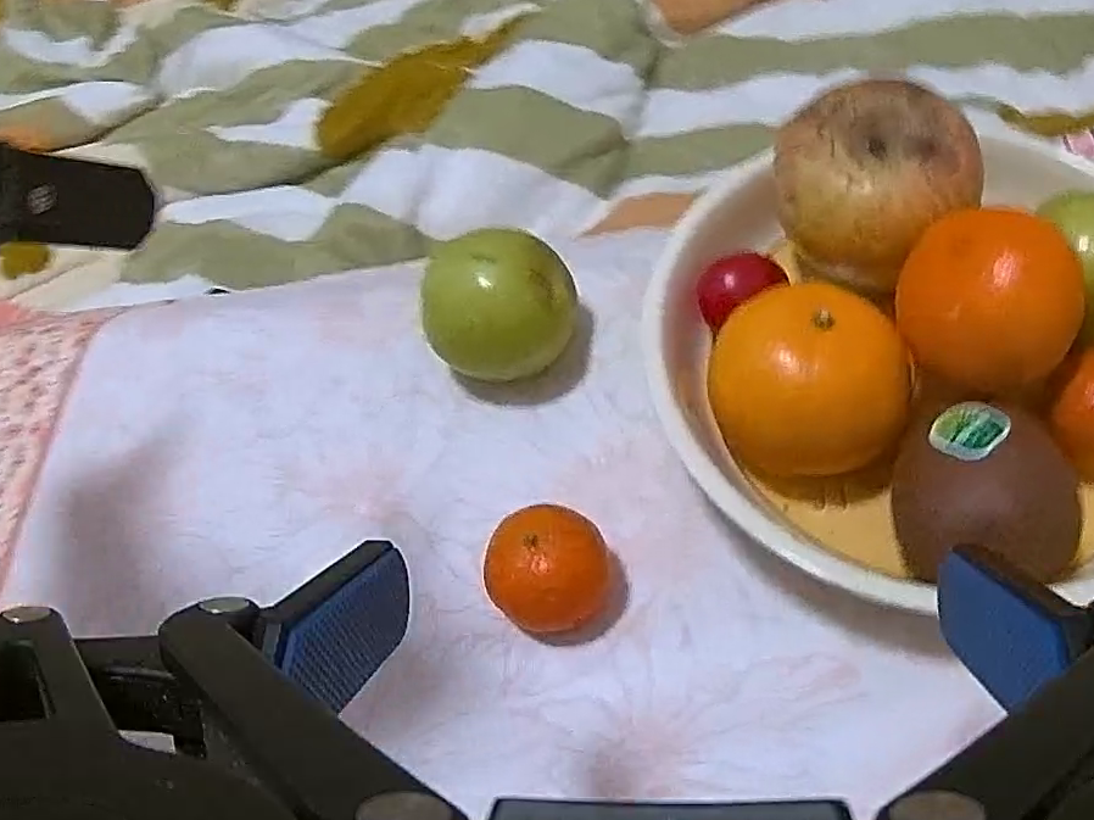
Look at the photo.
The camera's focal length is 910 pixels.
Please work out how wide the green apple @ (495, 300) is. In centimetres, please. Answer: It's about 5.2 centimetres across.
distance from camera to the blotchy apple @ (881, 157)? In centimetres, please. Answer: Its depth is about 27.7 centimetres.
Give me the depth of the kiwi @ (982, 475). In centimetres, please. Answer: Its depth is about 22.2 centimetres.
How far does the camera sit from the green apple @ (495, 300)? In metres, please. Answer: Its depth is about 0.288 metres.
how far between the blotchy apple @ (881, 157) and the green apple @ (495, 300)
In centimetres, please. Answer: My estimate is 13.1 centimetres.
